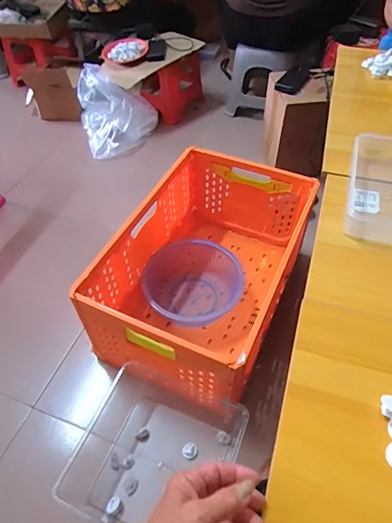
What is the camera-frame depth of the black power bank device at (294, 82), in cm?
134.6
